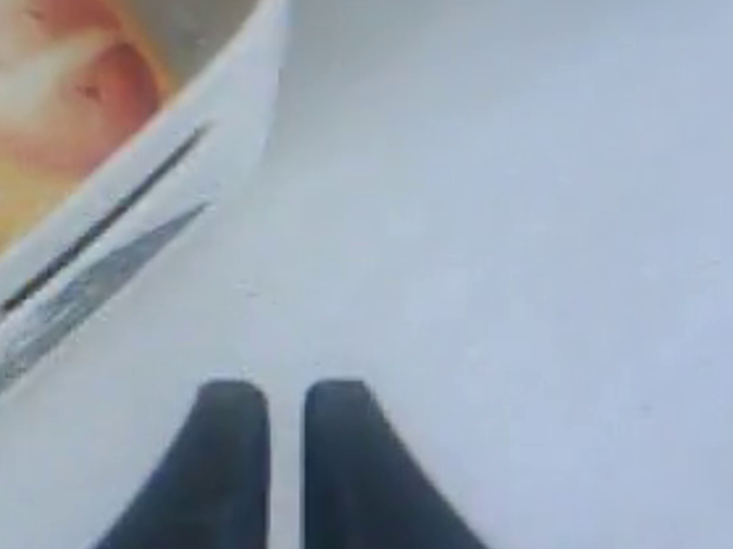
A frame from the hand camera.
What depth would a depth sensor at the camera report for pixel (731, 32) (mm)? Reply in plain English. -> Depth: 361 mm.
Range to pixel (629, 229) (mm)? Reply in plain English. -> It's 349 mm away.
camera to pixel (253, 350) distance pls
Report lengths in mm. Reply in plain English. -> About 340 mm from the camera.
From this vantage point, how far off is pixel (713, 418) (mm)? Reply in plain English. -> Somewhere near 339 mm.
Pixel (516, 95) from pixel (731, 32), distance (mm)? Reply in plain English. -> My estimate is 62 mm.
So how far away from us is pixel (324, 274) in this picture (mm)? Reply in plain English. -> It's about 345 mm away.
